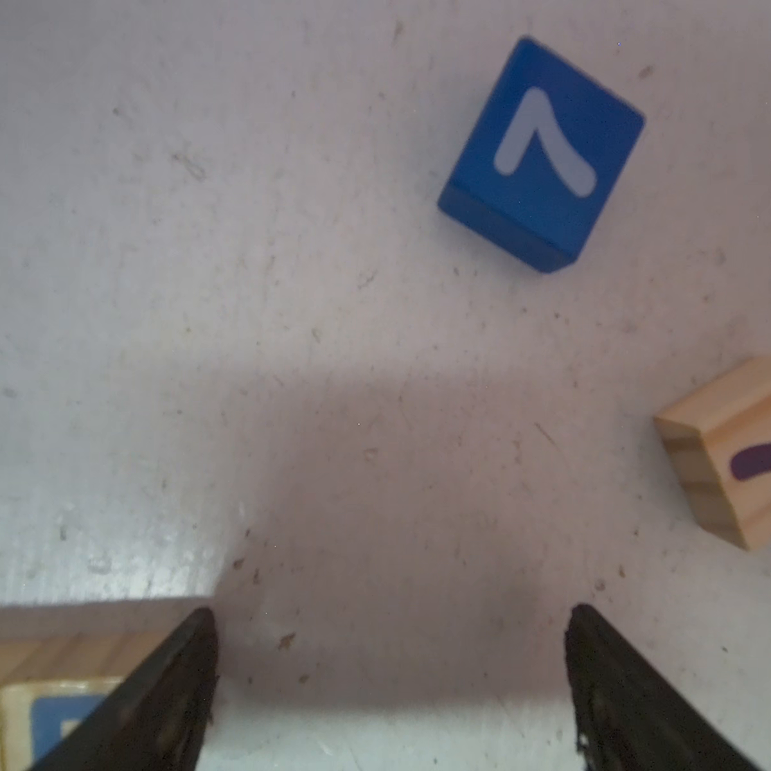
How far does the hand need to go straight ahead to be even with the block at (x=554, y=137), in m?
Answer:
About 0.032m, forward only.
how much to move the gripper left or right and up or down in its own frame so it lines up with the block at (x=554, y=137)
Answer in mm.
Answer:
You'd move 29mm right and 90mm up.
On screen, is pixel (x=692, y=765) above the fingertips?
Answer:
No.
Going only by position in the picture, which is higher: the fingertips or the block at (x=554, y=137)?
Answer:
The block at (x=554, y=137) is higher in the picture.
